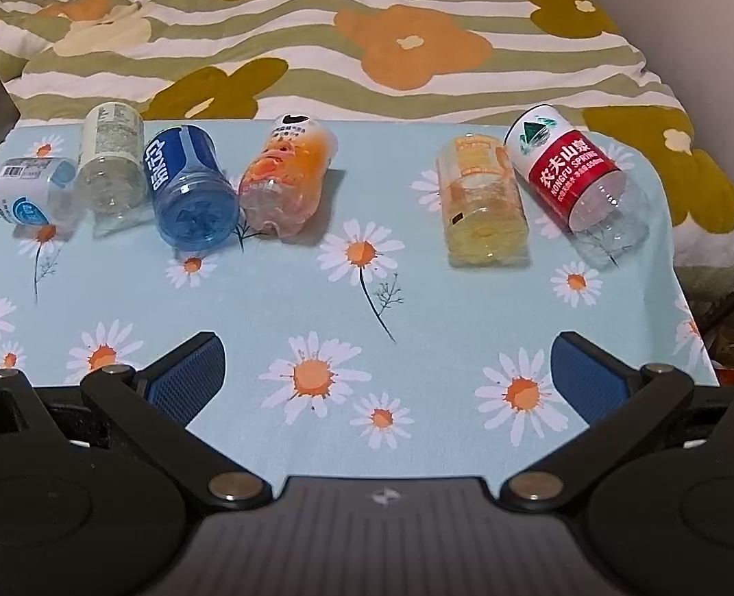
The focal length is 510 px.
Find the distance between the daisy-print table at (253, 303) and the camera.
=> 35.4 cm
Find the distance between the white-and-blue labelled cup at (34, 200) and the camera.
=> 35.0 cm
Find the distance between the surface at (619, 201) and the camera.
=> 34.1 cm
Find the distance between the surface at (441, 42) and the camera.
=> 82.5 cm
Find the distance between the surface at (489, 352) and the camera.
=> 32.9 cm
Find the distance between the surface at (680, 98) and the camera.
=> 83.4 cm
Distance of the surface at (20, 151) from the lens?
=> 45.2 cm
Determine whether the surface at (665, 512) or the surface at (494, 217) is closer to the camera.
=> The surface at (665, 512)
